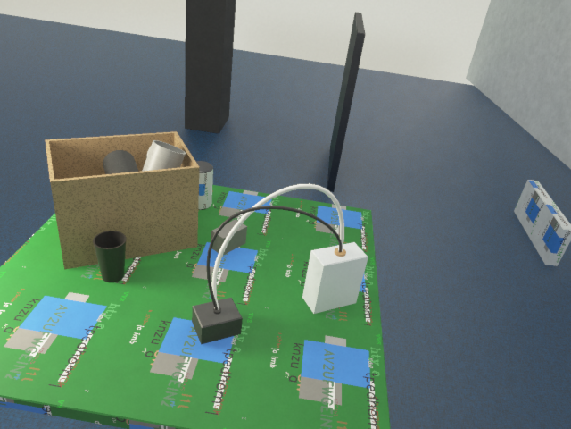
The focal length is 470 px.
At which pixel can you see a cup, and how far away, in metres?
(111, 256), 0.979 metres

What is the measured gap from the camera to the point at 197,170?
1054mm

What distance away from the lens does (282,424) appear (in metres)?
0.79

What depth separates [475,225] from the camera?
2628mm

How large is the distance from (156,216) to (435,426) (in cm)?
111.7

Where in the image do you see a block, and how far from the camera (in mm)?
(235, 241), 1166 mm

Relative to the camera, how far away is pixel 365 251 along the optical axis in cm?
123.8

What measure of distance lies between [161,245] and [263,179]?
1.70 metres

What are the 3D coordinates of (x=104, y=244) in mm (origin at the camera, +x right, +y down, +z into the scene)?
(-390, 65, 1022)

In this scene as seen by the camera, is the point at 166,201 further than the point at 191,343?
Yes

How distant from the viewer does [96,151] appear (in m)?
1.13

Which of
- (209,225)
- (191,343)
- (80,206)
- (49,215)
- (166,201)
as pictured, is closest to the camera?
(191,343)

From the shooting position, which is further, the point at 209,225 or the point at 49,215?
the point at 49,215

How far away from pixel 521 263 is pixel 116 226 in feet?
6.73

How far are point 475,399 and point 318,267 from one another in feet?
3.36

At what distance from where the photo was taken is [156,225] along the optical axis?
42.69 inches

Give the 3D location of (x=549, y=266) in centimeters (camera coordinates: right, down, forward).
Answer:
(132.0, 26.1, 236.9)

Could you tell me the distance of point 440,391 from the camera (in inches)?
64.44

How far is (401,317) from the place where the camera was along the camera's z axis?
6.316ft
